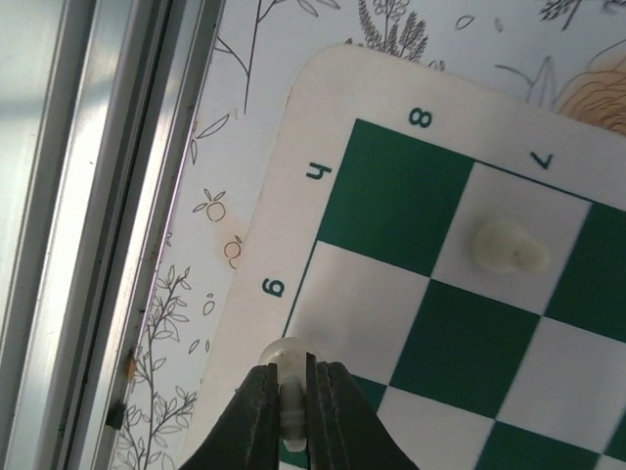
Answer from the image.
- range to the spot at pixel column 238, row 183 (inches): 5
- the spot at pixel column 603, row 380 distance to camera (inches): 5
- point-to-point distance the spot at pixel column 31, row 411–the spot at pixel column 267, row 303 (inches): 3
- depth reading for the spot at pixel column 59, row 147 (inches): 5
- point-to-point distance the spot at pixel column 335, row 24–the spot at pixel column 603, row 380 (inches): 5
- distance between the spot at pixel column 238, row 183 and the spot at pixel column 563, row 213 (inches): 4
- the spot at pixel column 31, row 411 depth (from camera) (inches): 5
